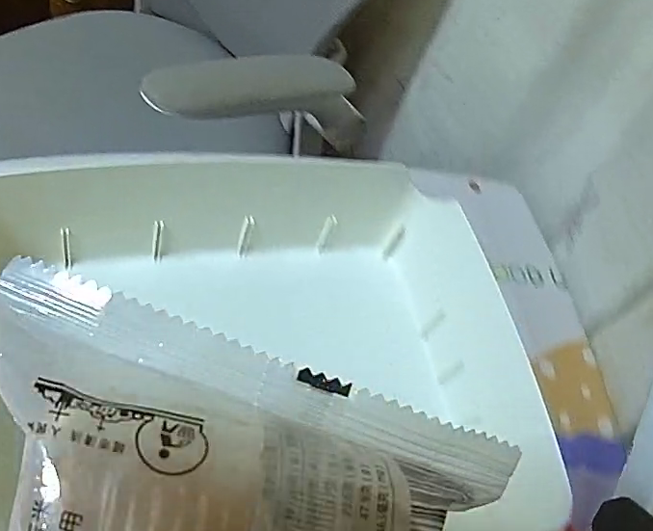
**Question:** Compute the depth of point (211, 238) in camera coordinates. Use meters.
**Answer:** 0.39 meters

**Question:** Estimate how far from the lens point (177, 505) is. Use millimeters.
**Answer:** 76 millimeters

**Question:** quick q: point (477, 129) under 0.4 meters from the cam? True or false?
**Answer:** false

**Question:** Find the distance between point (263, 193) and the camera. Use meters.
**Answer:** 0.37 meters

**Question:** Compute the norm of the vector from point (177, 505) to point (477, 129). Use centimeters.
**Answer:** 58 centimeters

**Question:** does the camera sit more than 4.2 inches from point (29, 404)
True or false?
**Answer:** false

